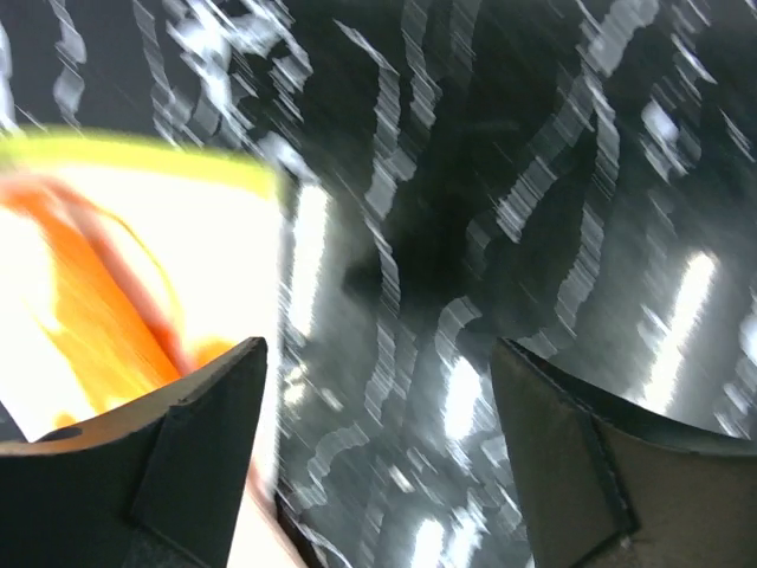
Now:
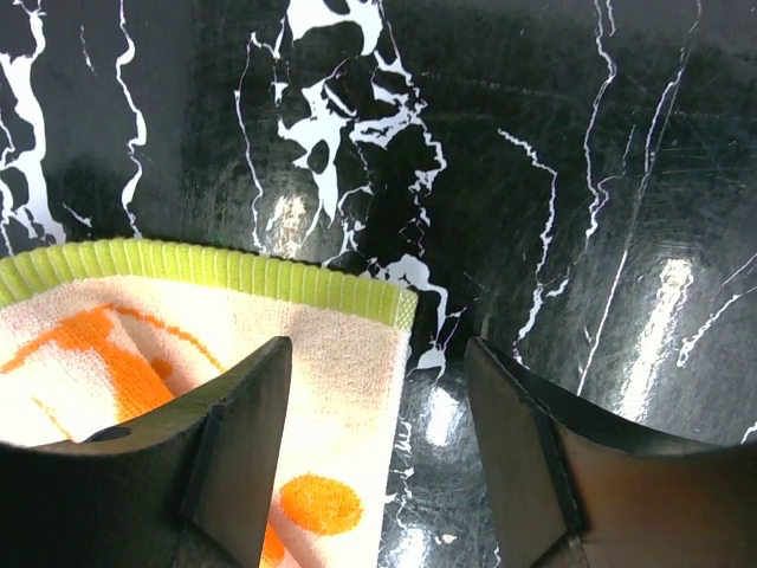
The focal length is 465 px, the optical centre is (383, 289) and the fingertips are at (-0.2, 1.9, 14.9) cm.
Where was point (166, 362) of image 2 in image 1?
[99, 242]
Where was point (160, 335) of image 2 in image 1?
[94, 219]
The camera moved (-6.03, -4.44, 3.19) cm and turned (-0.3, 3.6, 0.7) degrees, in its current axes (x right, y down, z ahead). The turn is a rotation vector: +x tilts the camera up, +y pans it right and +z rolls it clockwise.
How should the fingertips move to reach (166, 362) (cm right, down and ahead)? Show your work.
Same point in image 1: (99, 242)
Lens distortion: small
Corrected for the turn = (99, 242) rotated by (0.3, -3.6, -0.7) degrees = (56, 241)
Disparity in y = 241 − 362 = -121 px
Pixels from centre = 241 − 289 = -48 px
Depth = (focal length × move down − pixels from centre × move ahead) / disparity = (465 × (-4.44) − (-48) × 3.19) / (-121) = (-2064.6 − (-153.12)) / (-121) = -1911.48 / (-121) = 15.8 cm
Right of the camera = (x − centre x) × depth / focal length = (166 − 383) × 15.8 / 465 = -7.4 cm
Down from the camera = (y − centre y) × depth / focal length = (362 − 289) × 15.8 / 465 = 2.5 cm
Offset = (right, down, depth) − fingertips = (-7.4, 2.5, 15.8) − (-0.2, 1.9, 14.9) = (-7.2, 0.6, 0.9) cm
Would closing now pinch that exact spot? no
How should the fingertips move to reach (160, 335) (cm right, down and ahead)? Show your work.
Same point in image 1: (94, 219)
Lens distortion: small
Corrected for the turn = (94, 219) rotated by (0.3, -3.6, -0.7) degrees = (51, 217)
Disparity in y = 217 − 335 = -118 px
Pixels from centre = 217 − 289 = -72 px
Depth = (focal length × move down − pixels from centre × move ahead) / disparity = (465 × (-4.44) − (-72) × 3.19) / (-118) = (-2064.6 − (-229.68)) / (-118) = -1834.92 / (-118) = 15.6 cm
Right of the camera = (x − centre x) × depth / focal length = (160 − 383) × 15.6 / 465 = -7.5 cm
Down from the camera = (y − centre y) × depth / focal length = (335 − 289) × 15.6 / 465 = 1.5 cm
Offset = (right, down, depth) − fingertips = (-7.5, 1.5, 15.6) − (-0.2, 1.9, 14.9) = (-7.3, -0.4, 0.7) cm
Would closing now pinch that exact spot? no
